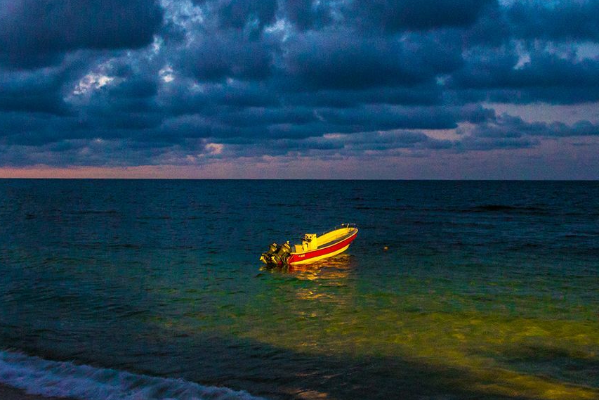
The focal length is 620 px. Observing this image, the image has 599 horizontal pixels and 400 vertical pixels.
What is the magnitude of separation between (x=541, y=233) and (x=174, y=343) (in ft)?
119

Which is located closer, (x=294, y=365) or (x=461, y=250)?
(x=294, y=365)

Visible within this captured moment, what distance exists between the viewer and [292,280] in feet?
77.2

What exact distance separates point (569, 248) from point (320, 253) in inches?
614

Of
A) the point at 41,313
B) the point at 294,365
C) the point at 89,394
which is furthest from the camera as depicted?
the point at 41,313

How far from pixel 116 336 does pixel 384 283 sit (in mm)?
10952

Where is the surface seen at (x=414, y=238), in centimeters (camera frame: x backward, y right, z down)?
(-4044, 761, 247)

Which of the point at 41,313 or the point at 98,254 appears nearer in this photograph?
the point at 41,313

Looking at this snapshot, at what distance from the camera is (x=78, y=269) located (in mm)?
24980

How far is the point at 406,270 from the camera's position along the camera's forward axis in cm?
2602

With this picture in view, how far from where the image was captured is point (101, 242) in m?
35.8

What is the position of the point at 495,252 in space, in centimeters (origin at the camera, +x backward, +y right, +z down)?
(-3219, 1030, 270)

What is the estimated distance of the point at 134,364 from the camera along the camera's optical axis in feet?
39.4

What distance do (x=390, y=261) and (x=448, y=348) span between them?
15940 mm

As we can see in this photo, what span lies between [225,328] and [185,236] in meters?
26.5

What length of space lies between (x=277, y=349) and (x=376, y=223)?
41.1m

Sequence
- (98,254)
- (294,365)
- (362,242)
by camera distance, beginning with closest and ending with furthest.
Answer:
(294,365) → (98,254) → (362,242)

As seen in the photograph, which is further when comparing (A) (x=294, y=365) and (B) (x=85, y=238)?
(B) (x=85, y=238)

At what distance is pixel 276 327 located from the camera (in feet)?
49.9

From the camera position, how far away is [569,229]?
46.8 meters

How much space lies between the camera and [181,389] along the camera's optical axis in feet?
33.9

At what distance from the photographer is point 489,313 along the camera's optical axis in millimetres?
16719

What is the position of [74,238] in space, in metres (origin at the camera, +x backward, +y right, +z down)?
(-38.02, -13.70, 2.28)
